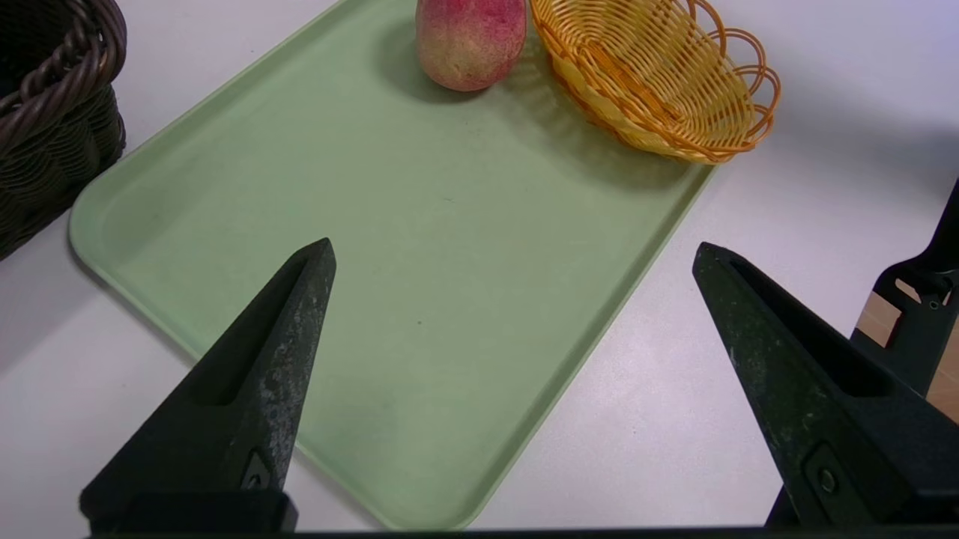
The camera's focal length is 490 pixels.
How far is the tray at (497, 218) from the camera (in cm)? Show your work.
Real size: about 27.3 cm
Edges: (217, 90), (577, 369)
Size in the image = sqrt((577 - 217)^2 + (369 - 90)^2) = 455 px
Depth = focal length * real size / size in the image = 490 * 27.3 / 455 = 29.4 cm
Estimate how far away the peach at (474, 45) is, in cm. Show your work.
Real size: about 6.4 cm
Edges: (416, 45), (522, 45)
Size in the image = 522 - 416 = 106 px
Depth = focal length * real size / size in the image = 490 * 6.4 / 106 = 29.6 cm
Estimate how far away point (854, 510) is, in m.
0.073
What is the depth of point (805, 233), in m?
0.344
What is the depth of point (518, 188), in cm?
31.3
